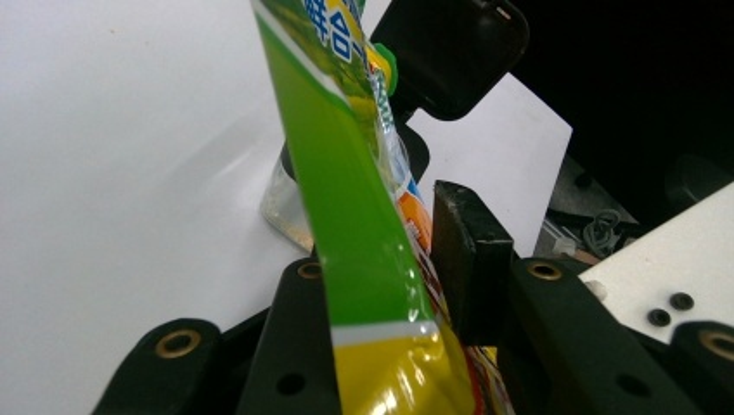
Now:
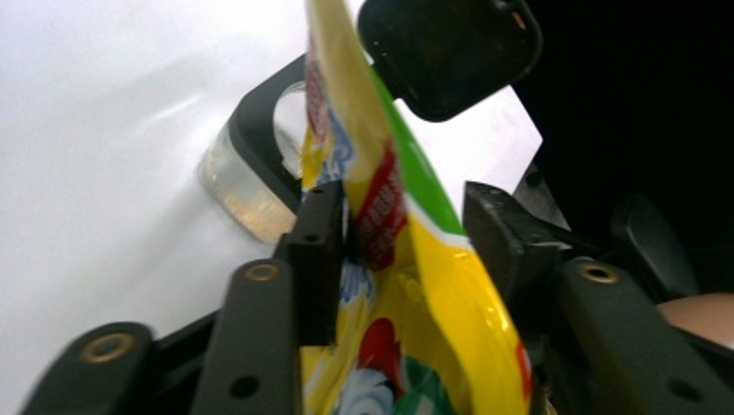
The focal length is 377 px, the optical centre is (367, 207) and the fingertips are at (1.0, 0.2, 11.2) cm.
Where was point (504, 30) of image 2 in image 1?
[492, 24]
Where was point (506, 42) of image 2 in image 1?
[496, 33]
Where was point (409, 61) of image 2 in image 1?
[418, 73]
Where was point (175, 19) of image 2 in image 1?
[221, 95]
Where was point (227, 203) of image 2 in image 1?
[290, 233]
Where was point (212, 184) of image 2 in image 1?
[274, 220]
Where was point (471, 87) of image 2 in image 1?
[479, 80]
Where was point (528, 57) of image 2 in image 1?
[521, 41]
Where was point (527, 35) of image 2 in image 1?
[514, 23]
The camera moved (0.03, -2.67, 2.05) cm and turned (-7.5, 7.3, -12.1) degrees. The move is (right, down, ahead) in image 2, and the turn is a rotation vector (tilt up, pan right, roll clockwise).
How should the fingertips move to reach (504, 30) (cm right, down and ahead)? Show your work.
In image 1: (492, 24)
Lens distortion: small
With the camera's turn undone = (492, 24) rotated by (7.5, -7.3, 12.1) degrees = (489, -5)
Parallax in y = -5 - 30 = -35 px
Pixels from centre = -5 - 207 = -212 px
Depth = (focal length * move down - pixels from centre * move ahead) / parallax = (377 * (-2.67) - (-212) * 2.05) / (-35) = (-1006.59 - (-434.6)) / (-35) = -571.99 / (-35) = 16.3 cm
Right of the camera = (x - centre x) * depth / focal length = (504 - 367) * 16.3 / 377 = 5.9 cm
Down from the camera = (y - centre y) * depth / focal length = (30 - 207) * 16.3 / 377 = -7.7 cm
From the fingertips = (right, down, depth) - fingertips = (5.9, -7.7, 16.3) - (1.0, 0.2, 11.2) = (4.9, -7.9, 5.1) cm
Between the fingers? no
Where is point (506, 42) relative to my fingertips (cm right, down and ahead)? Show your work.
In image 1: (496, 33)
Lens distortion: small
With the camera's turn undone = (496, 33) rotated by (7.5, -7.3, 12.1) degrees = (490, 6)
Parallax in y = 6 - 42 = -36 px
Pixels from centre = 6 - 207 = -201 px
Depth = (focal length * move down - pixels from centre * move ahead) / parallax = (377 * (-2.67) - (-201) * 2.05) / (-36) = (-1006.59 - (-412.05)) / (-36) = -594.54 / (-36) = 16.5 cm
Right of the camera: about 6.2 cm
Down from the camera: about -7.4 cm
From the fingertips = (right, down, depth) - fingertips = (6.2, -7.4, 16.5) - (1.0, 0.2, 11.2) = (5.2, -7.6, 5.3) cm
Between the fingers? no
